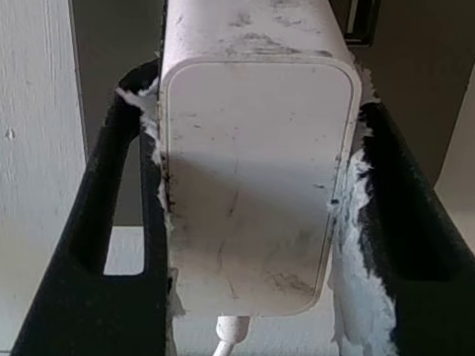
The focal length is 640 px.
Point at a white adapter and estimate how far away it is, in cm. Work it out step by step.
Pixel: (257, 80)
Edge pixels: (160, 129), (353, 129)
Span in the image = 353 − 160 = 193 px
Actual span ≈ 3.0 cm
Depth = focal length × actual span / span in the image = 640 × 3.0 / 193 = 9.9 cm
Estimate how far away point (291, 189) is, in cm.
10.5
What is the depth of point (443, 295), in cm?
7.7
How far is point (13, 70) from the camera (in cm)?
15.8
